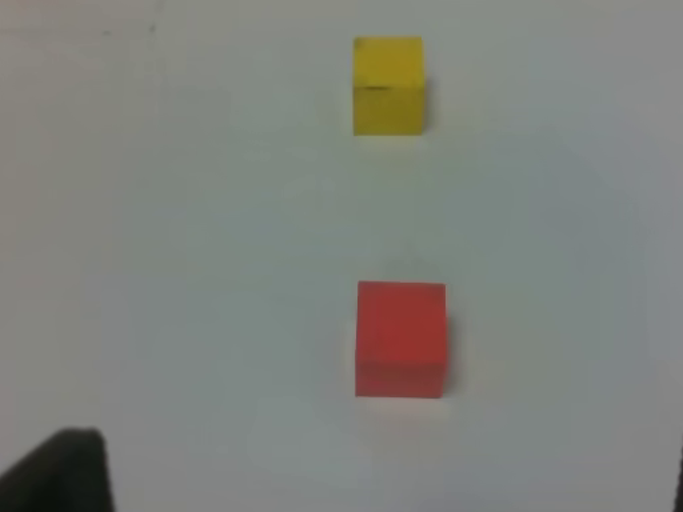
> Report the point-to-point distance between the red cube @ <400, 340> and the spot at pixel <579, 482>.
a. 0.100 meters
b. 0.064 meters
a
> Could you check which is nearer to the camera, the red cube @ <400, 340> or the yellow cube @ <387, 86>?
a. the yellow cube
b. the red cube
b
> Let me know the depth of the spot at pixel <595, 371>.
a. 0.051 meters
b. 0.100 meters
c. 0.388 meters
d. 0.197 meters
c
> Distance of the spot at pixel <599, 206> from the lens?
a. 0.984 meters
b. 0.663 meters
c. 0.301 meters
d. 0.447 meters
d
